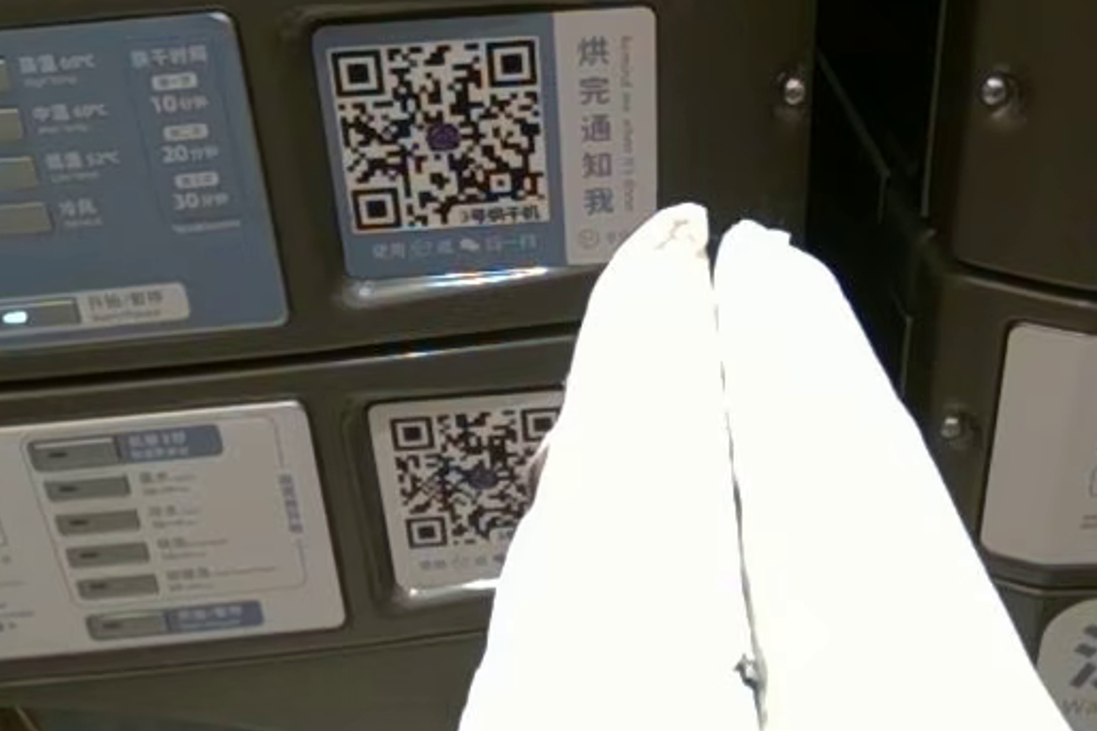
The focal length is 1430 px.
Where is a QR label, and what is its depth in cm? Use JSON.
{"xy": [454, 443], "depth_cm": 49.4}
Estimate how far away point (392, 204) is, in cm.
43.9
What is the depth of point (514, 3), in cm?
40.6
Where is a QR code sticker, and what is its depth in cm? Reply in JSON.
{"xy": [435, 95], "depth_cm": 41.9}
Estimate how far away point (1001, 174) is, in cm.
46.7
